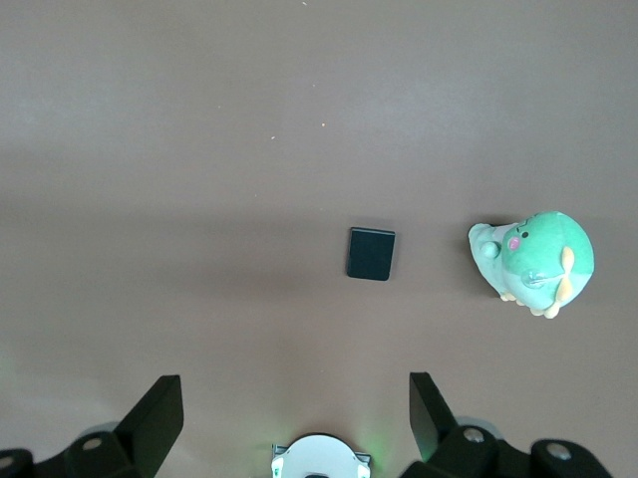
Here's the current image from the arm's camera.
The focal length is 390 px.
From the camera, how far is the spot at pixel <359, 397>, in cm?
Approximately 70.5 cm.
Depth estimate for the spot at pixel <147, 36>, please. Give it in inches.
Approximately 23.7 in.
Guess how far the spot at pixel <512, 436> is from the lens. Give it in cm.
Approximately 69.8 cm.
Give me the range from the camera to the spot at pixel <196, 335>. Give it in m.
Approximately 0.703 m.
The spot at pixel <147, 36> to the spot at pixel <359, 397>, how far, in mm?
Approximately 708 mm.
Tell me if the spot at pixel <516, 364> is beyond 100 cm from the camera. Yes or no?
No.
